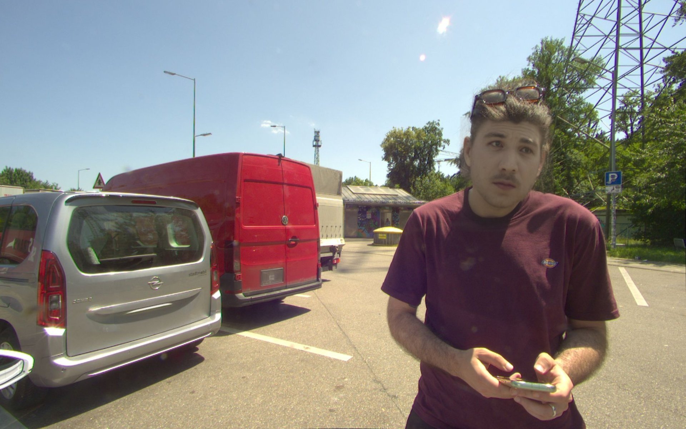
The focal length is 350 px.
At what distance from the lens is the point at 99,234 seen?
3.25 metres

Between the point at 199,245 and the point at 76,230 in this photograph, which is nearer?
the point at 76,230

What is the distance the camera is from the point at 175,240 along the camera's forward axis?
364 centimetres

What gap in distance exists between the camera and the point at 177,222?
12.0 ft

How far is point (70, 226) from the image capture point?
9.34 ft

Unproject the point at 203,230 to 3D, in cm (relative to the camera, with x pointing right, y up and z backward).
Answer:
(-153, -9, -383)

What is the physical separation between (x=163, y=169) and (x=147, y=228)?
3.23 meters

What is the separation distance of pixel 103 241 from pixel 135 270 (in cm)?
37

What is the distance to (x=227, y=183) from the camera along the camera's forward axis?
505 centimetres

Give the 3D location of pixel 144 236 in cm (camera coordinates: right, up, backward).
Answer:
(-192, -14, -340)

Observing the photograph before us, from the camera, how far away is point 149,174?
6455mm

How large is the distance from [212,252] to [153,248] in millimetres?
702

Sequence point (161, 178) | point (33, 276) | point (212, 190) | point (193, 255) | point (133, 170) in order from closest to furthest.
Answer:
point (33, 276), point (193, 255), point (212, 190), point (161, 178), point (133, 170)

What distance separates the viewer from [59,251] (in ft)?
8.99

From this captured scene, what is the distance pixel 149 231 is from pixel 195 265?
0.63m

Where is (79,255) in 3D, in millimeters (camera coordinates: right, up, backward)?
(-2127, -268, -2823)

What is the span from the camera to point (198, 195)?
17.7 ft

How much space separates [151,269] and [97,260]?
428mm

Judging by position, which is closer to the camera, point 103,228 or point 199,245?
point 103,228

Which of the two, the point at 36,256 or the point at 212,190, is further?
the point at 212,190

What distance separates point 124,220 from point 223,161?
7.01 ft

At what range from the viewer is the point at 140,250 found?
10.6ft

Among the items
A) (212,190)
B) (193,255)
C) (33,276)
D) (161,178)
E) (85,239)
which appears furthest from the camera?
(161,178)
